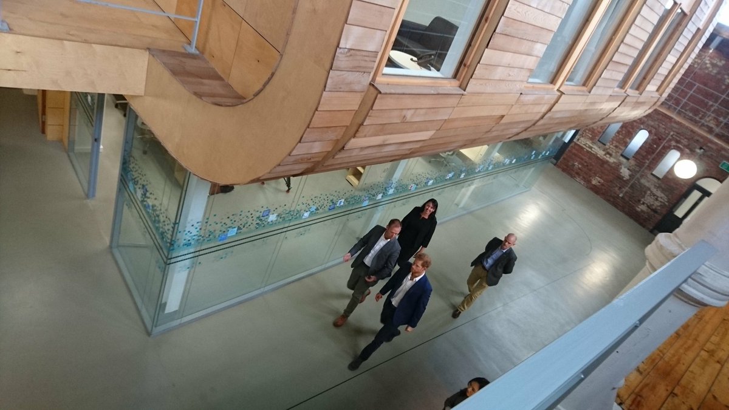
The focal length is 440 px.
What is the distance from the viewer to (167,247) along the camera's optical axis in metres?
4.39

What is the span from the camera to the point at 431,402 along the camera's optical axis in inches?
218

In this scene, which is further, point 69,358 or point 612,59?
point 612,59

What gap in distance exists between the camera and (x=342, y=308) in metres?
6.23

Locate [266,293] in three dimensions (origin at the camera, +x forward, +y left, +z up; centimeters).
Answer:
(599, 134, -120)

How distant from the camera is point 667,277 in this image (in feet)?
6.52

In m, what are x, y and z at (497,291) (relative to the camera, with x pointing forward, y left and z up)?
(8.00, -2.42, -1.59)

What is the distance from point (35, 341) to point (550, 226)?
34.3ft

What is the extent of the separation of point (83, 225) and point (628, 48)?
7.38 metres

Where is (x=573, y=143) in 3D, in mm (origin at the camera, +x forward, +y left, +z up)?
(14648, -6995, 2071)

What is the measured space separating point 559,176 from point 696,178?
3.64 meters

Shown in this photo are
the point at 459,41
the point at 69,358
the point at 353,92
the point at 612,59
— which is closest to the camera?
the point at 353,92

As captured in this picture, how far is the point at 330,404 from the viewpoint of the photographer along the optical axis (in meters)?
4.98

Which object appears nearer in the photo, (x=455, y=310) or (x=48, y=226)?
(x=48, y=226)

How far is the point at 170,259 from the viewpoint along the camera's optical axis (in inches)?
175

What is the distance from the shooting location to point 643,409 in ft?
16.8

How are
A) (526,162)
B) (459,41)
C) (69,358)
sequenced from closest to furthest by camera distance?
(459,41)
(69,358)
(526,162)

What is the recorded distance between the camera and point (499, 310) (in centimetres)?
757

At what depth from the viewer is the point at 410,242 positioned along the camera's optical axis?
242 inches

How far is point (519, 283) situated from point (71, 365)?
7.19m

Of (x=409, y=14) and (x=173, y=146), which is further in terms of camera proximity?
(x=173, y=146)

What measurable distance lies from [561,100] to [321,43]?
3684 millimetres

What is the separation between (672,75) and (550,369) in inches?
341
